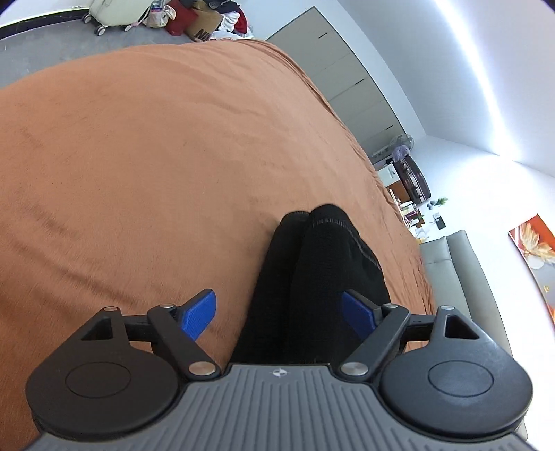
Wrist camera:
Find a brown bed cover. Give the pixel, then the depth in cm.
(x=156, y=156), 23.2 centimeters
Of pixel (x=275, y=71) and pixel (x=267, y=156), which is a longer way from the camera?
pixel (x=275, y=71)
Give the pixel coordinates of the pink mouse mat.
Not visible.
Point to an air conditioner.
Not found.
